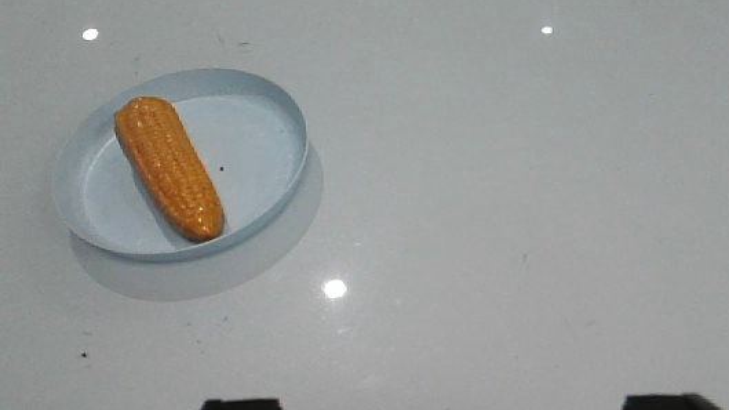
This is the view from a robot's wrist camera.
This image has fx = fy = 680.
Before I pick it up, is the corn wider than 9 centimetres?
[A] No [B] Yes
A
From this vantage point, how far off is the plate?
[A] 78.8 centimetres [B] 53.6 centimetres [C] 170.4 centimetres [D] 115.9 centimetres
B
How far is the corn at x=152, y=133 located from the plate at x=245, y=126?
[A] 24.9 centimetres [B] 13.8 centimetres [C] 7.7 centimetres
C
